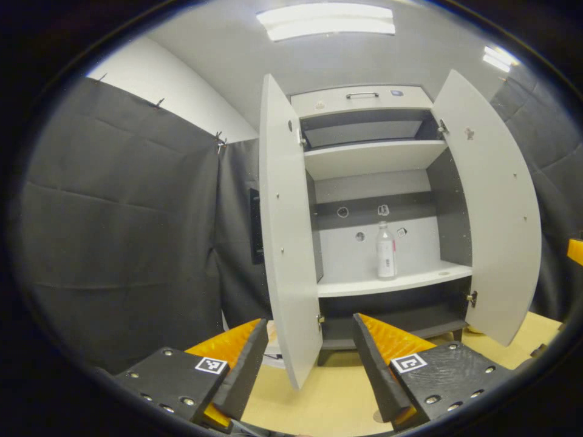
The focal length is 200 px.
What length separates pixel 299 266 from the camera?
387 millimetres

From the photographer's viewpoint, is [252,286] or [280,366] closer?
[280,366]

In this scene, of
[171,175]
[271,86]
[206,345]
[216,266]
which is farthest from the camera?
[216,266]

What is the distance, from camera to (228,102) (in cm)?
234.3

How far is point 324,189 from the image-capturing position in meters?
0.865

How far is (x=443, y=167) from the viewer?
1.763ft

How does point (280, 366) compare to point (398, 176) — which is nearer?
point (280, 366)

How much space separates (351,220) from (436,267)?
42.7cm

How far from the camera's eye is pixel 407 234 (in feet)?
2.379

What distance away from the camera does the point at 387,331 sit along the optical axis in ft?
0.349

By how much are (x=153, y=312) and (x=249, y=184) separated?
1.031m

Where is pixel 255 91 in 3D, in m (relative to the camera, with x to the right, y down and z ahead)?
(-0.543, -2.053, 2.194)

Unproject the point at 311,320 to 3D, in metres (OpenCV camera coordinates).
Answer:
(0.046, 0.282, 0.409)

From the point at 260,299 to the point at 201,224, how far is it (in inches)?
24.13

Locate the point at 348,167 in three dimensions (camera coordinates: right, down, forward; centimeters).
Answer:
(22.6, -23.3, 73.3)

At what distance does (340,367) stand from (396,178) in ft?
2.954

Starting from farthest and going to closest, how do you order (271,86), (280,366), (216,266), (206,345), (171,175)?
(216,266) > (171,175) > (280,366) > (271,86) > (206,345)

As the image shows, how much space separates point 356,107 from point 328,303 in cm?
86.8

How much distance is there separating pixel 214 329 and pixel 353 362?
0.808 metres

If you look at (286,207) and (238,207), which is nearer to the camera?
(286,207)

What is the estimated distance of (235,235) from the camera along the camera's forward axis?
1.139 metres

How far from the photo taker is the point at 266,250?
28.3 centimetres

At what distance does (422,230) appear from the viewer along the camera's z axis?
0.702 m
